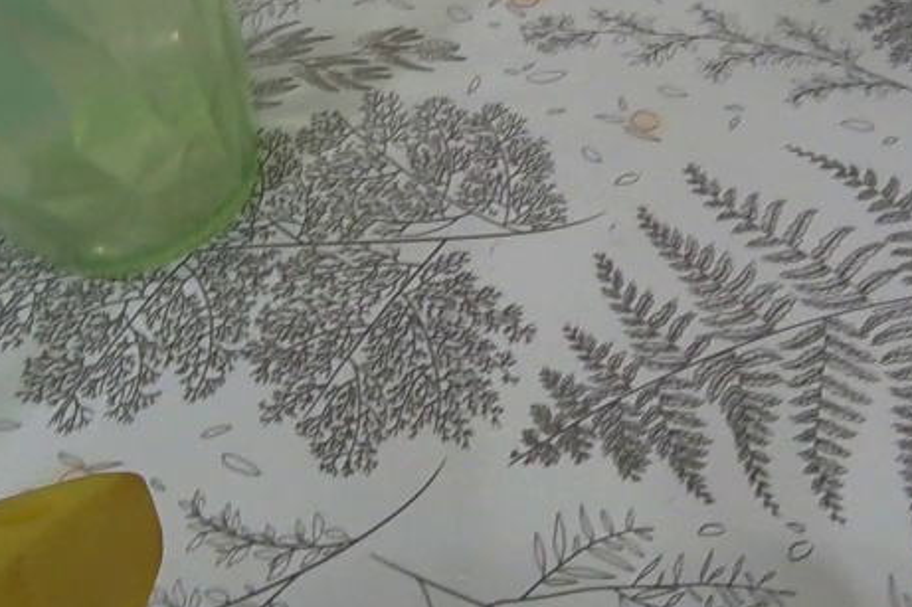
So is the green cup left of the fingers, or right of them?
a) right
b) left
b
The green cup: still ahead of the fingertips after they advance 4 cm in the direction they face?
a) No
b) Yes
b
